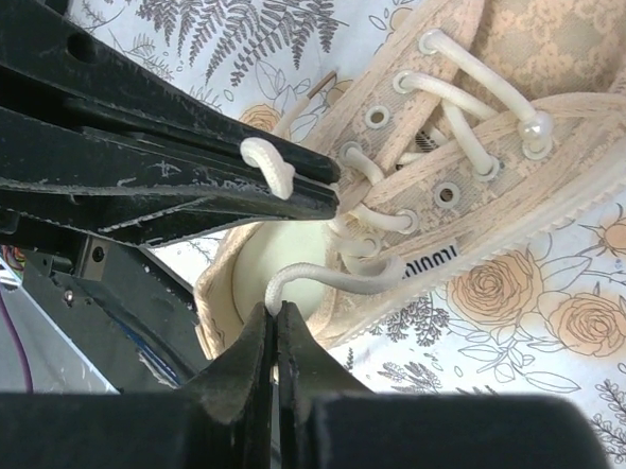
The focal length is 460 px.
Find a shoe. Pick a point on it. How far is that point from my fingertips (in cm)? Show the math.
Where the fingertips would meet: pixel (276, 311), depth ≈ 14.9 cm
Shoe: pixel (554, 79), depth ≈ 15.6 cm
Forward = object depth − fingertip depth = 15.6 − 14.9 = 0.7 cm
Right of the fingertips ≈ 9.5 cm
Down from the fingertips ≈ -7.9 cm
Total distance = √(forward² + right² + down²) = √(0.7² + 9.5² + (-7.9)²) = 12.4 cm
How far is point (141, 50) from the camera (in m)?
0.32
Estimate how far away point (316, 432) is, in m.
0.03
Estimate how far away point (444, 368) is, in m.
0.23
